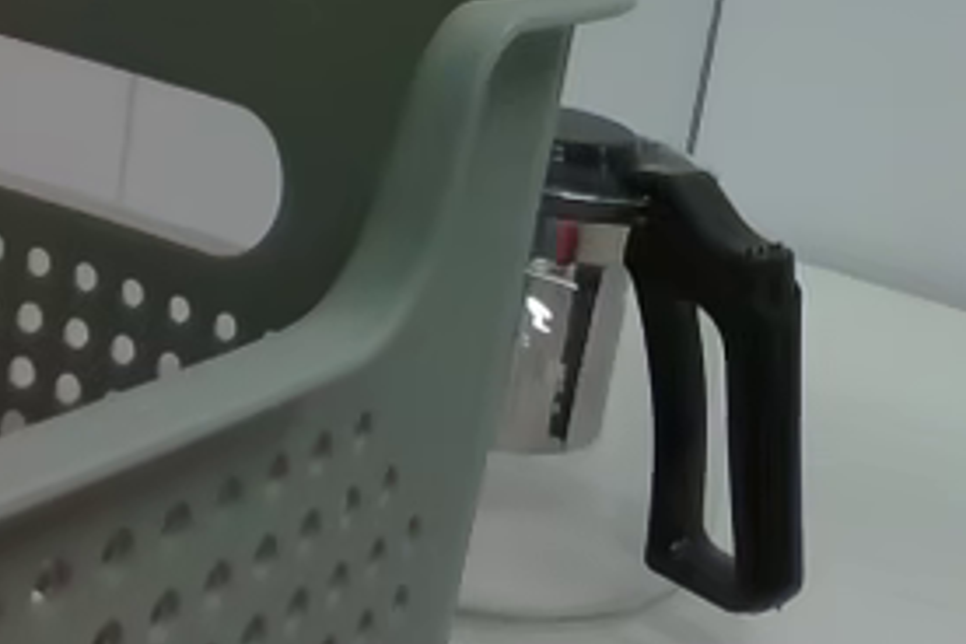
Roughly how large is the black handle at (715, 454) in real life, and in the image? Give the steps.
Physical size ≈ 10.6 cm
Edges: (712, 175), (718, 606)
Apparent size = √((718 − 712)² + (606 − 175)²) = 431 px
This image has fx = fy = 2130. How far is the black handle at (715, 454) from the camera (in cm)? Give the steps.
Distance from the camera = focal length × physical size / apparent size = 2130 × 10.6 / 431 = 52.4 cm
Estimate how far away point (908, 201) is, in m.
0.933
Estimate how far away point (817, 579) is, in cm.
60.1
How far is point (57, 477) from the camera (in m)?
0.190
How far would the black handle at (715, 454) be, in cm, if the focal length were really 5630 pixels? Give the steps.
Distance from the camera = focal length × physical size / apparent size = 5630 × 10.6 / 431 = 138.5 cm
